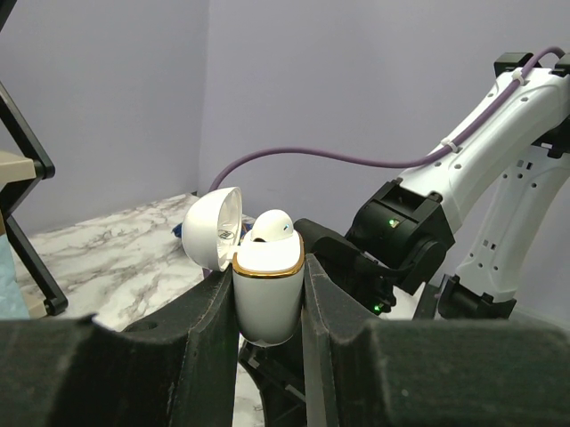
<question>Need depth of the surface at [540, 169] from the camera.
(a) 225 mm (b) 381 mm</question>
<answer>b</answer>
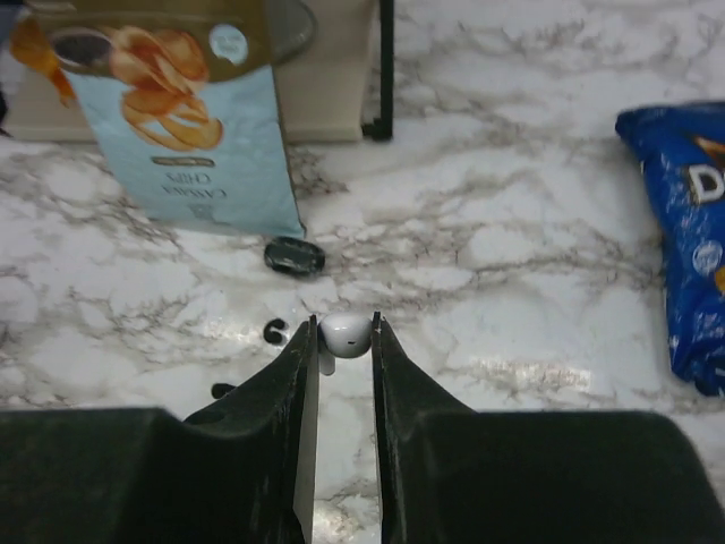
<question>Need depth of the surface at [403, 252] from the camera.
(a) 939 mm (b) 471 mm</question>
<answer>b</answer>
